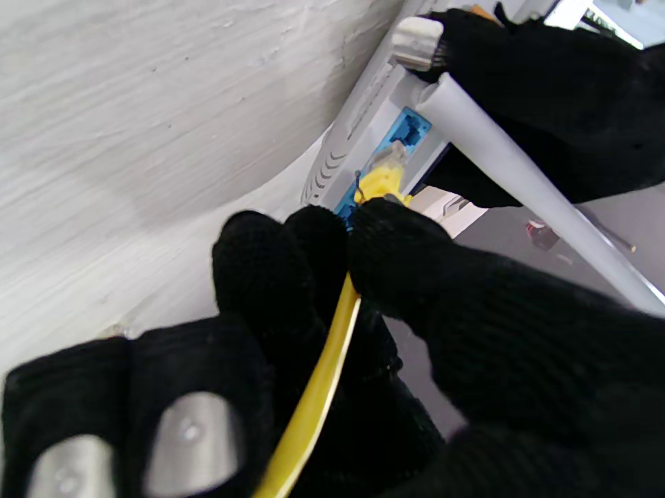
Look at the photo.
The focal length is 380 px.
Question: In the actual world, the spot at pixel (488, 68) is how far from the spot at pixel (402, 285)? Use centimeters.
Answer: Around 7.8 cm.

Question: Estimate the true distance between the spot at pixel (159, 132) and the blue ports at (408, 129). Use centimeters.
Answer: roughly 10.4 cm

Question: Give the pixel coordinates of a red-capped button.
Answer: I can't find the red-capped button in this picture.

